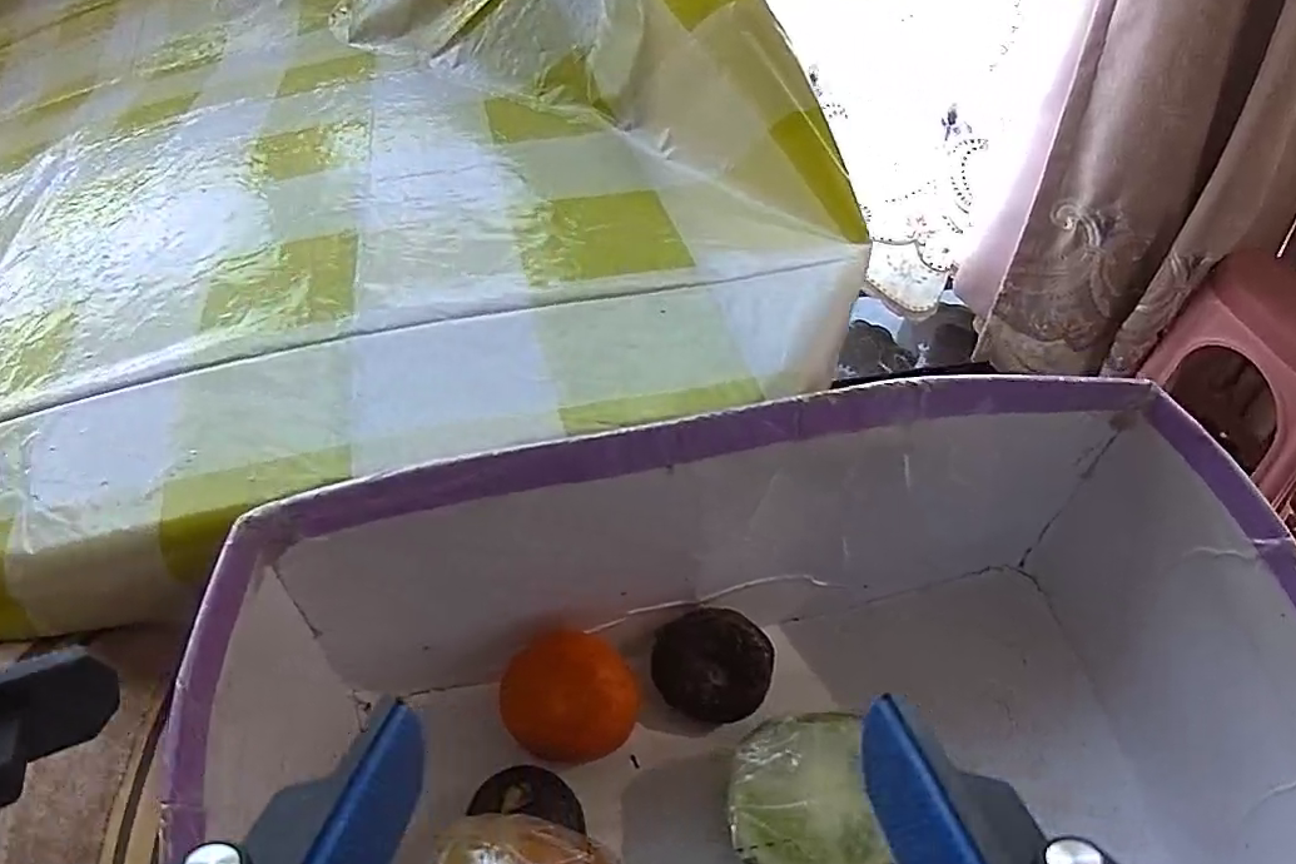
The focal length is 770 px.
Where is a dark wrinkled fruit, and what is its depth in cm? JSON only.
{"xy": [714, 660], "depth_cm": 25.9}
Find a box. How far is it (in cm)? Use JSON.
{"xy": [1048, 564], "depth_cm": 30.5}
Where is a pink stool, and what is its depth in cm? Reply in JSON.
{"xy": [1257, 309], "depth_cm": 76.1}
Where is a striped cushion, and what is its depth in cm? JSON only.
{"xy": [82, 795], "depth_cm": 14.5}
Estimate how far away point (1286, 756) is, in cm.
19.2
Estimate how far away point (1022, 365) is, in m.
1.10
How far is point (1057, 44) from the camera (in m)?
0.76
